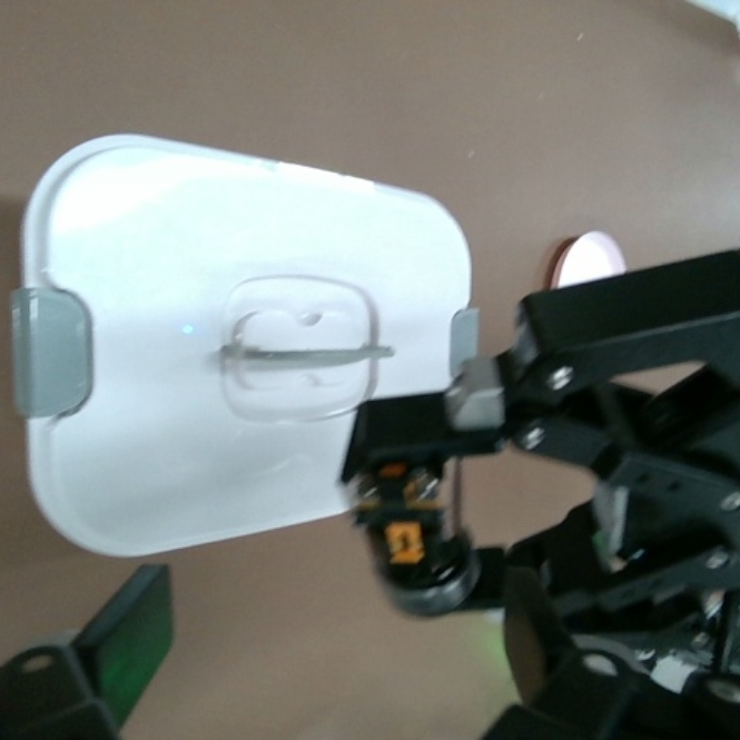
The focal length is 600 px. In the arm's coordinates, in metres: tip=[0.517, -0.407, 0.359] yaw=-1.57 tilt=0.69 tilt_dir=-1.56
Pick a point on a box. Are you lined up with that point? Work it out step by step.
Box: pixel (184, 417)
Where the gripper would land, going straight down: (114, 471)
Offset right in the picture ~ 0.041 m
Offset up in the picture ~ 0.026 m
Picture right, in the arm's axes = (cos(yaw), sin(yaw)) = (cos(-1.57), sin(-1.57)) = (0.001, -1.000)
Picture up, in the arm's axes = (-sin(yaw), cos(yaw)) = (1.000, 0.001)
Move = offset right * picture right + offset up * picture up = 0.041 * (0.001, -1.000) + 0.026 * (1.000, 0.001) = (0.026, -0.041) m
New position = tip + move = (0.517, -0.407) + (0.026, -0.041) = (0.543, -0.448) m
Length of the move = sqrt(0.026**2 + (-0.041)**2) = 0.049 m
Lined up (within 0.02 m)? 0.049 >= 0.02, so no
